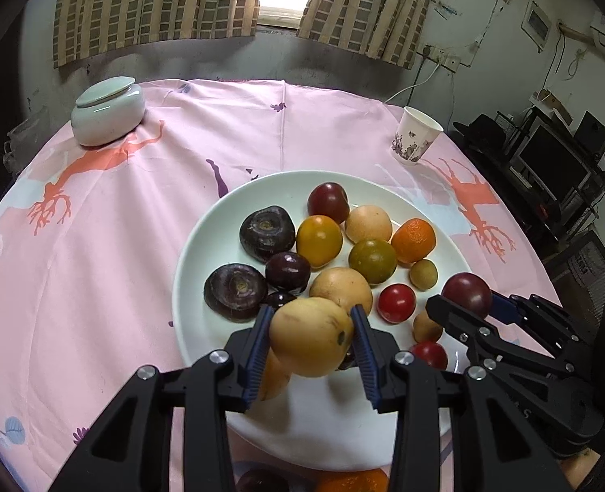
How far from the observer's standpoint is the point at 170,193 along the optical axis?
9.28 inches

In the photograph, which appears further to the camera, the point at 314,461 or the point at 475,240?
the point at 475,240

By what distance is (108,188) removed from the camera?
0.723 ft

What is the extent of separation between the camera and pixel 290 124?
37.0cm

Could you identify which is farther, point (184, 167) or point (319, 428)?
point (184, 167)

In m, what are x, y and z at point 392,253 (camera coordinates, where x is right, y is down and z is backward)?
(0.073, 0.006, -0.194)

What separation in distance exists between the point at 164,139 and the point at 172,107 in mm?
123

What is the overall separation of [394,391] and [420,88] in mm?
1254

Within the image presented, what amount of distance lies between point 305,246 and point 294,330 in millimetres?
104

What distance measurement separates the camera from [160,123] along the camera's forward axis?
30.7cm

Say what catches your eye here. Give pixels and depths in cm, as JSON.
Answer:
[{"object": "round white ceramic plate", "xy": [198, 249], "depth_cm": 17.0}, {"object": "pale yellow oblong fruit", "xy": [311, 334], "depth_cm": 9.0}]

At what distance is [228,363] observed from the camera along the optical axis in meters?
0.07

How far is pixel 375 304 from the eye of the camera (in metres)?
0.20

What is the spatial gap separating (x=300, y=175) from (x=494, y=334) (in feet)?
0.69

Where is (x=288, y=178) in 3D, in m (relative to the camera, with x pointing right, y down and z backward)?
(-0.013, -0.065, -0.234)

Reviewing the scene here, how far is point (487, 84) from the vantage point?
836 millimetres

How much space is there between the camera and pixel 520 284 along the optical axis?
0.814 feet

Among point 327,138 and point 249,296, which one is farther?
point 327,138
